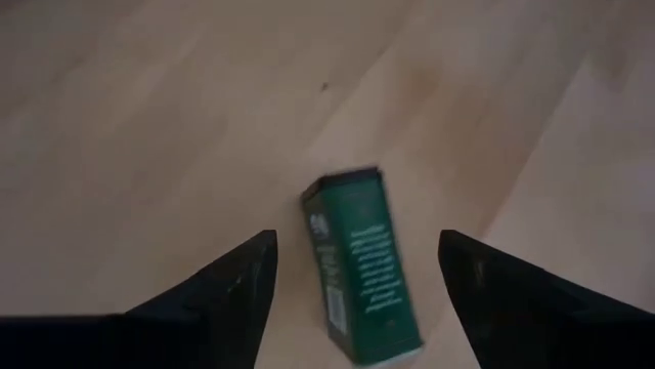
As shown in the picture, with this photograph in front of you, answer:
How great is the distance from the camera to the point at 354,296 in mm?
136

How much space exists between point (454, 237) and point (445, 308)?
129 mm

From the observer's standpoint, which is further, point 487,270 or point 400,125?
point 400,125

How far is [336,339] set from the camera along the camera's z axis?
16.6cm

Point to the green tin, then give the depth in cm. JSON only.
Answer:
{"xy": [360, 263], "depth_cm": 13.9}

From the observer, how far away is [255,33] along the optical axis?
20.9 cm

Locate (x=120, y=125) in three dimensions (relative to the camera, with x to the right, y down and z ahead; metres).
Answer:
(-0.116, -0.034, 0.182)

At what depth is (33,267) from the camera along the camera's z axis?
16.2cm

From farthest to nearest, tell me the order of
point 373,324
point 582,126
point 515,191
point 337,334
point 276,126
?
point 582,126 > point 515,191 > point 276,126 > point 337,334 > point 373,324

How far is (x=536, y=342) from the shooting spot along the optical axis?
0.06 metres

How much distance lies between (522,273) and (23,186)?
0.22 metres

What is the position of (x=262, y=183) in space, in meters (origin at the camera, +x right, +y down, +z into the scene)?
(-0.039, -0.002, 0.194)

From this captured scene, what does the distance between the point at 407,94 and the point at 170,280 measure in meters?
0.18

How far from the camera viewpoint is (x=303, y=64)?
213mm

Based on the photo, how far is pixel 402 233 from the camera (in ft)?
0.69

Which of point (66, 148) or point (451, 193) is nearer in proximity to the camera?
point (66, 148)

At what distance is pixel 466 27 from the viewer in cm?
24.7

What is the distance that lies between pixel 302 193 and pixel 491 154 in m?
0.14
